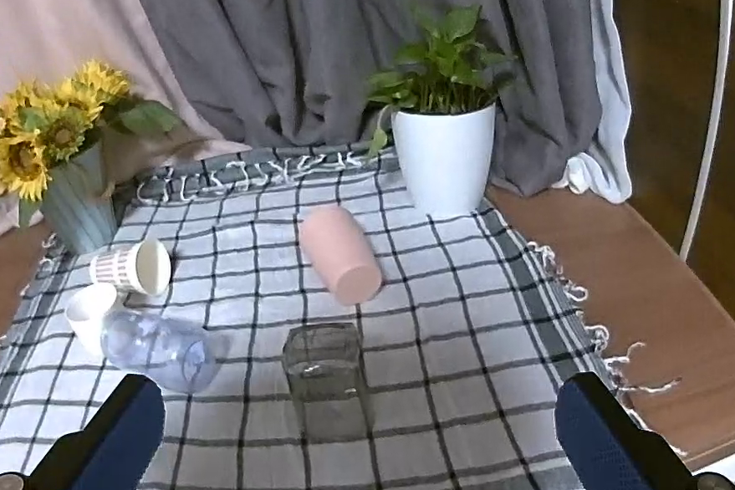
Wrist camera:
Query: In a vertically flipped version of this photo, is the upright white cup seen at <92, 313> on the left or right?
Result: Left.
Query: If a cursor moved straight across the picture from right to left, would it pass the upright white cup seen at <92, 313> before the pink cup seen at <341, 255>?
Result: No.
